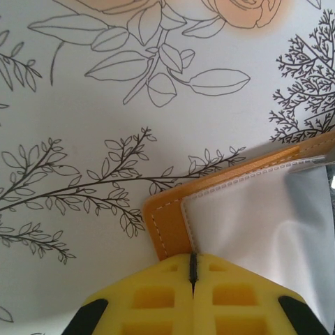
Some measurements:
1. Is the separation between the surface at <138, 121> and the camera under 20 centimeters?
Yes
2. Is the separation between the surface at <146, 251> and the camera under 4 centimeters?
No
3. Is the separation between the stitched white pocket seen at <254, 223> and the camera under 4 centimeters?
No
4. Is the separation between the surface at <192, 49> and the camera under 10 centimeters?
Yes
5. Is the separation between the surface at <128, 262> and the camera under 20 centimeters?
Yes
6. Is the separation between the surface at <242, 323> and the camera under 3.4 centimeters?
No
